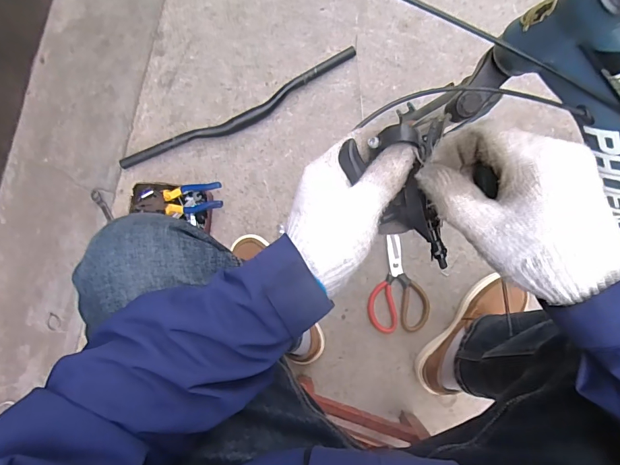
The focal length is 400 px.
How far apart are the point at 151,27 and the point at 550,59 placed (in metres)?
0.80

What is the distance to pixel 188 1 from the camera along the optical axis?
0.87m

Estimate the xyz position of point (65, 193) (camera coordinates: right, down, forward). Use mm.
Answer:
(-525, -83, 849)

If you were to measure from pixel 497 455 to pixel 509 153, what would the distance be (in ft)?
1.03

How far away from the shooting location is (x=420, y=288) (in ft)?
2.63

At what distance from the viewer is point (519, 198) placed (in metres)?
0.25

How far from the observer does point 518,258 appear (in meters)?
0.25

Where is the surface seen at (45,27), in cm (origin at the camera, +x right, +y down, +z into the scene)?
(-57.6, -44.7, 86.2)

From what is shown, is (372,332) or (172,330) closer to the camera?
(172,330)

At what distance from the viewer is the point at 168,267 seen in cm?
34.1

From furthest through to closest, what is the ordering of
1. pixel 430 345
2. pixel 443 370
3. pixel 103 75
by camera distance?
pixel 103 75, pixel 430 345, pixel 443 370

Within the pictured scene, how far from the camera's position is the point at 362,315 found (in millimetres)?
810

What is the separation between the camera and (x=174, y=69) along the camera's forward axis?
33.62 inches

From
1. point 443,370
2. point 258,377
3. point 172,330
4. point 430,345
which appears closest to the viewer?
point 172,330

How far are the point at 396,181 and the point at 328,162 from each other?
0.06m

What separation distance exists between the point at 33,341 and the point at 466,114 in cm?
92.1

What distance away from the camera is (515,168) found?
0.24 metres

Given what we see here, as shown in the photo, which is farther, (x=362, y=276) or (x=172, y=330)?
(x=362, y=276)

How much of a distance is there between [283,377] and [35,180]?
2.511 feet

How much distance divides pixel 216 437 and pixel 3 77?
840mm

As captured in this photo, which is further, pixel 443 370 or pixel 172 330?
pixel 443 370

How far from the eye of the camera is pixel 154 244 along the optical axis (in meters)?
0.34

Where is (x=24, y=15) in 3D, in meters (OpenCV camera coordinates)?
(-0.582, -0.443, 0.807)
